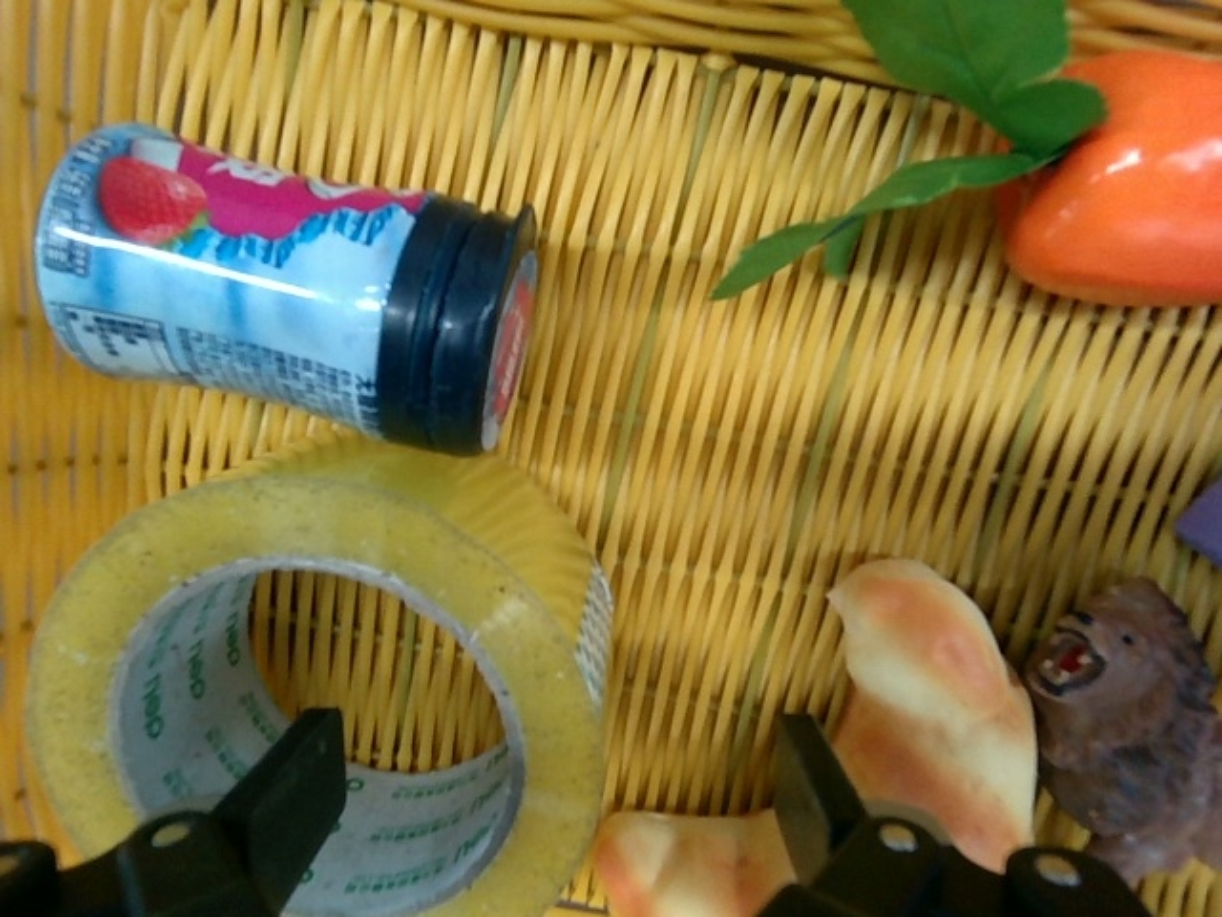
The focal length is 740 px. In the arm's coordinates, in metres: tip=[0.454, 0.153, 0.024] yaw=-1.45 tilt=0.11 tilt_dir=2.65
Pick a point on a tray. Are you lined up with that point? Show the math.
Tray: pixel (800, 440)
Going straight down, the gripper lands at: (567, 730)
Error right in the image ≈ 0.053 m
Error up in the image ≈ 0.061 m
Image right, in the arm's axes = (cos(yaw), sin(yaw)) = (cos(-1.45), sin(-1.45)) = (0.121, -0.993)
Image up, in the arm's axes = (-sin(yaw), cos(yaw)) = (0.993, 0.121)
Move = error right × image right + error up × image up = 0.053 × (0.121, -0.993) + 0.061 × (0.993, 0.121) = (0.067, -0.045) m
New position = tip + move = (0.454, 0.153) + (0.067, -0.045) = (0.521, 0.108) m
Length of the move = √(0.067² + (-0.045)²) = 0.081 m
Lined up (within 0.02 m)? 0.081 ≥ 0.02, so no
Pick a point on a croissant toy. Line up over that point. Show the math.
Croissant toy: pixel (936, 709)
Going straight down, the gripper lands at: (567, 730)
Error right in the image ≈ 0.079 m
Error up in the image ≈ 0.009 m
Image right, in the arm's axes = (cos(yaw), sin(yaw)) = (cos(-1.45), sin(-1.45)) = (0.121, -0.993)
Image up, in the arm's axes = (-sin(yaw), cos(yaw)) = (0.993, 0.121)
Move = error right × image right + error up × image up = 0.079 × (0.121, -0.993) + 0.009 × (0.993, 0.121) = (0.018, -0.077) m
New position = tip + move = (0.454, 0.153) + (0.018, -0.077) = (0.472, 0.076) m
Length of the move = √(0.018² + (-0.077)²) = 0.079 m
Lined up to begin with (within 0.02 m)? 0.079 ≥ 0.02, so no
